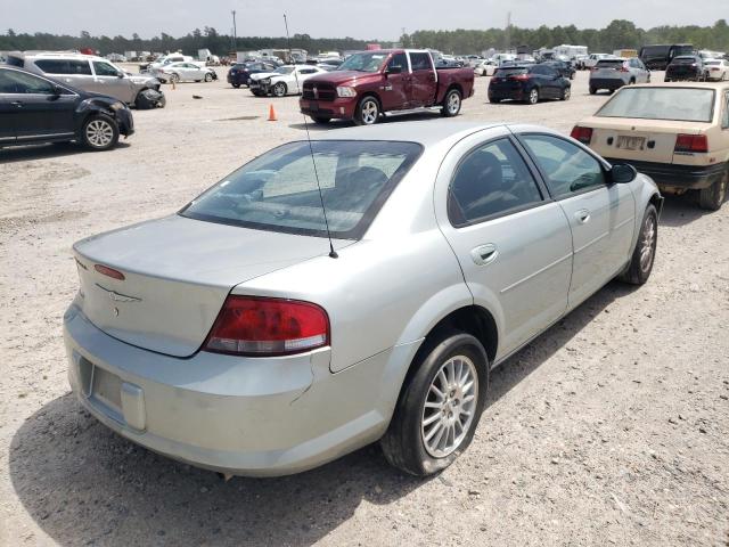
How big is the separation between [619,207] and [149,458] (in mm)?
3573

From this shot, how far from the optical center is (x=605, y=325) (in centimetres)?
449

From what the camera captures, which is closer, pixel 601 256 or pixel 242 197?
pixel 242 197

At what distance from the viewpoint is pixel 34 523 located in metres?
2.54

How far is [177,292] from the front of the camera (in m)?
2.26

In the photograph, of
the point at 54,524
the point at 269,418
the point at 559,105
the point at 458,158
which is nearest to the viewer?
the point at 269,418

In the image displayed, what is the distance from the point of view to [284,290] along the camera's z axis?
2.16 metres

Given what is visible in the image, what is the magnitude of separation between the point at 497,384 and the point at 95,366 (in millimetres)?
2320

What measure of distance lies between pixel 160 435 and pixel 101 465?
870 millimetres

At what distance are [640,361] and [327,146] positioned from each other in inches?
98.2

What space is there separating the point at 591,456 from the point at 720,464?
2.00 ft

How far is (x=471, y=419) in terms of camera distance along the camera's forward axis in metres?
3.00

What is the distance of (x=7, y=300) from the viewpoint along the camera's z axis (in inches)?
193

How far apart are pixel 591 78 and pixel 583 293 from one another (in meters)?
27.6

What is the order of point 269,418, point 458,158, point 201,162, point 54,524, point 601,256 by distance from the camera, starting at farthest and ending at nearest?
point 201,162
point 601,256
point 458,158
point 54,524
point 269,418

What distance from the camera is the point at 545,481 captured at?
2.79 meters

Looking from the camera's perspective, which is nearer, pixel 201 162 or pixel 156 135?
pixel 201 162

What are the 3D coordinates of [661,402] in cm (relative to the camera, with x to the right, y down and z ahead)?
(173, 75, 343)

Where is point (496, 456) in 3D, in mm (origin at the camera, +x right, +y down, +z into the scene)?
(665, 924, 2973)

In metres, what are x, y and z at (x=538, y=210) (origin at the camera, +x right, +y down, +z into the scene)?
(1.02, -0.37, 3.45)

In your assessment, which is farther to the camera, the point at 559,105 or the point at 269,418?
the point at 559,105

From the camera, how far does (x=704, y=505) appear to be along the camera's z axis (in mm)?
2623

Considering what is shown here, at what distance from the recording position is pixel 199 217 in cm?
308
